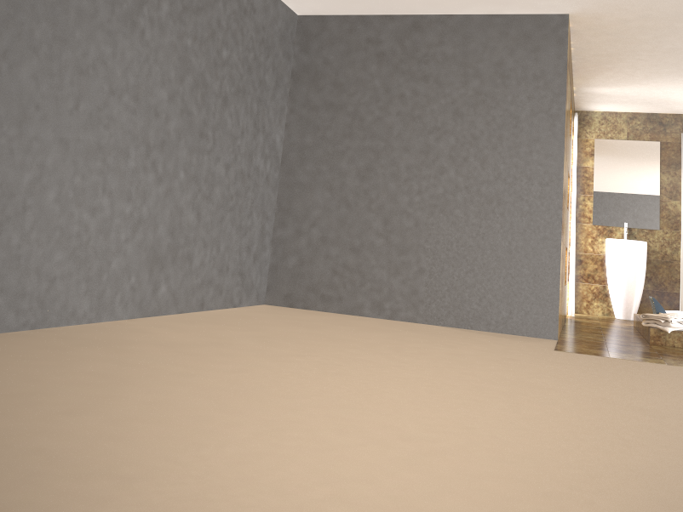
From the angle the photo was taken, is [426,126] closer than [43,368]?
No

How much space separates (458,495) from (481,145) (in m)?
4.28

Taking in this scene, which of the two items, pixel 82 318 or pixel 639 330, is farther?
pixel 639 330

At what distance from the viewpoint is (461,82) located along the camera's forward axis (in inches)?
229

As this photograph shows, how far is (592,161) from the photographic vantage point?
9130 millimetres

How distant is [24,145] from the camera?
3433 mm

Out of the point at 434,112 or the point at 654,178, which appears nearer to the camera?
the point at 434,112

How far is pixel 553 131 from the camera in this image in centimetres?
559

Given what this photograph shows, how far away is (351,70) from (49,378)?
411 cm

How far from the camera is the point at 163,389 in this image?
263cm

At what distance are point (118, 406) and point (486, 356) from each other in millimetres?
2429

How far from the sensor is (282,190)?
247 inches

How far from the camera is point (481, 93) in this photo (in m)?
5.76

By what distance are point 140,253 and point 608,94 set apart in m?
5.90

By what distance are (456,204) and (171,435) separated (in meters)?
4.06

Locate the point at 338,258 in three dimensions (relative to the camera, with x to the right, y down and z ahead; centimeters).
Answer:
(-2, 1, 611)

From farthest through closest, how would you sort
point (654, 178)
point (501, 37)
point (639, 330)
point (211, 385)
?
1. point (654, 178)
2. point (639, 330)
3. point (501, 37)
4. point (211, 385)

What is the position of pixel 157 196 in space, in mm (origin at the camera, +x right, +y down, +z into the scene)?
(-1125, -363, 4556)

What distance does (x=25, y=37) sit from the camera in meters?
3.31

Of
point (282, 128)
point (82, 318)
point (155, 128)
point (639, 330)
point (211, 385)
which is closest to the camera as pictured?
point (211, 385)

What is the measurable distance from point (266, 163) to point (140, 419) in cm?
399

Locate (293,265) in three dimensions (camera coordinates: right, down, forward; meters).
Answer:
(-0.39, 0.07, 6.23)

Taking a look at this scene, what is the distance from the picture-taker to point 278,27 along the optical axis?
5.92 m
